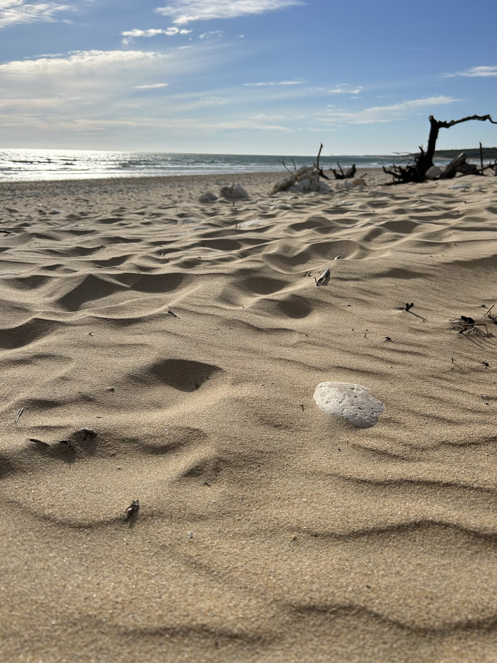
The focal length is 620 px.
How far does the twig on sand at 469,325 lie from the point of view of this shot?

Approximately 126.6 cm

